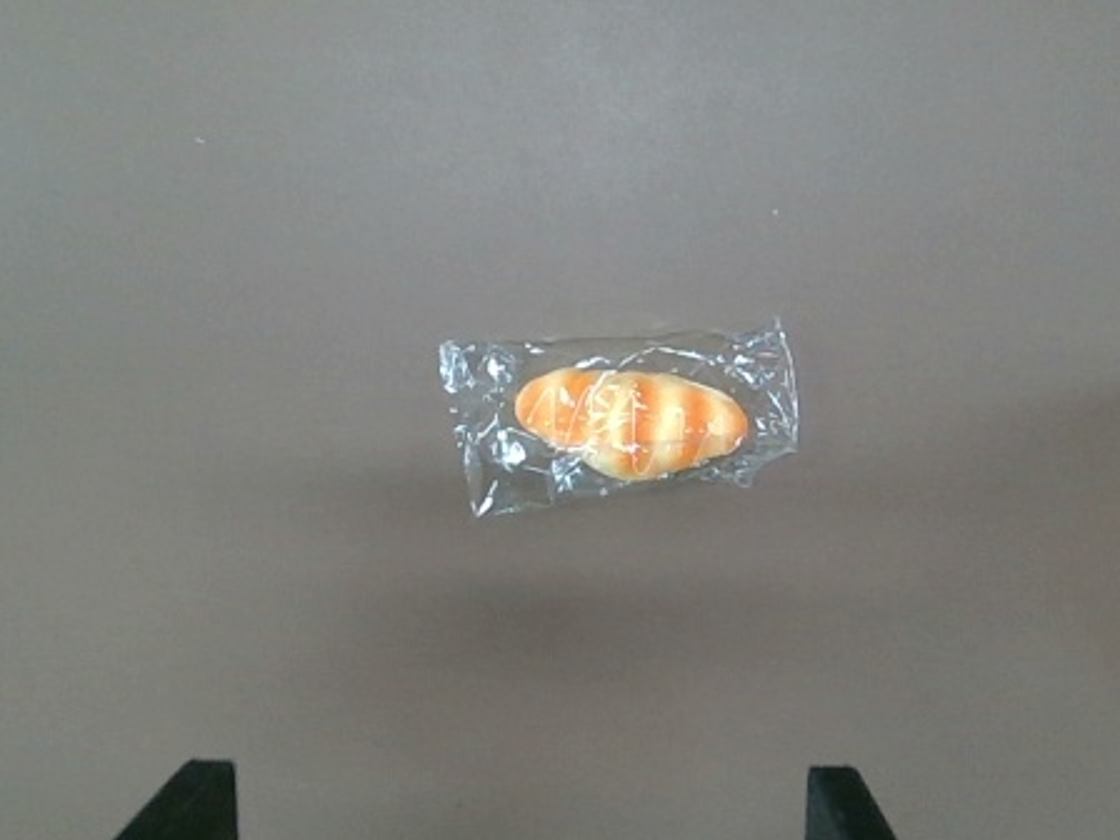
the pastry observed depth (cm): 58.5
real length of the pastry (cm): 13.9
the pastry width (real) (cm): 6.7
